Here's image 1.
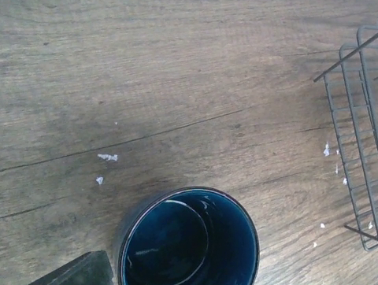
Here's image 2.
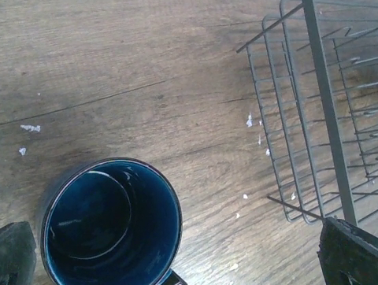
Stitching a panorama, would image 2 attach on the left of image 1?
no
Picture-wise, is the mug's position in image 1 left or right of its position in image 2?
right
